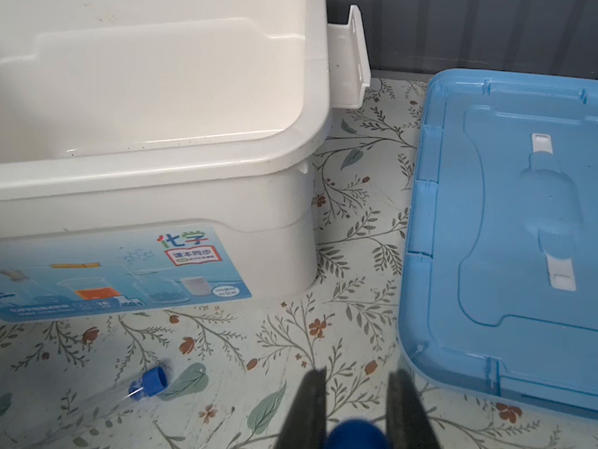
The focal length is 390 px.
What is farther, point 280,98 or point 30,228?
point 280,98

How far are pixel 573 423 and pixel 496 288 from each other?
8.9cm

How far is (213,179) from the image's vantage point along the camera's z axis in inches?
6.84

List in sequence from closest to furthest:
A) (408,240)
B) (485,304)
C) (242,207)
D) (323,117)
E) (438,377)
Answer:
(323,117), (242,207), (438,377), (485,304), (408,240)

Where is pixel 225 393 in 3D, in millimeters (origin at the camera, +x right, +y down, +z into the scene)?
(-46, 105, 289)

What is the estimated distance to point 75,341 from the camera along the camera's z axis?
0.332 meters

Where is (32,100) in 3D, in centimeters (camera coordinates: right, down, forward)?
(-24.8, -11.4, 39.9)

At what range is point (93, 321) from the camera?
339 mm

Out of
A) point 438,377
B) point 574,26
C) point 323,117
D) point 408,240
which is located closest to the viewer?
point 323,117

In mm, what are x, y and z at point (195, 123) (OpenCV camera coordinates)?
(-104, -100, 412)

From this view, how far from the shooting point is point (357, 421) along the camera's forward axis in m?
0.078

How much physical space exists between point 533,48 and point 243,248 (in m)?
0.413

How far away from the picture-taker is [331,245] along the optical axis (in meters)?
0.338

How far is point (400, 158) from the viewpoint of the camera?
1.246 ft

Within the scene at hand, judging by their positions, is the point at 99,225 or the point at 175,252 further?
the point at 175,252

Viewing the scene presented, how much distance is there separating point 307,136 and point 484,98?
1.072ft

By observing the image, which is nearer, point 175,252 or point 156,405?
point 175,252

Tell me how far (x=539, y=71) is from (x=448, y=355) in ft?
1.202

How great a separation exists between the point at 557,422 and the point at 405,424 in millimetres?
230

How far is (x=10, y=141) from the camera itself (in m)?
0.393

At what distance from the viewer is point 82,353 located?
327mm

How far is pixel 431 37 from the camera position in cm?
44.1

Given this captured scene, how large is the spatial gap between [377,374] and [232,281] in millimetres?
117
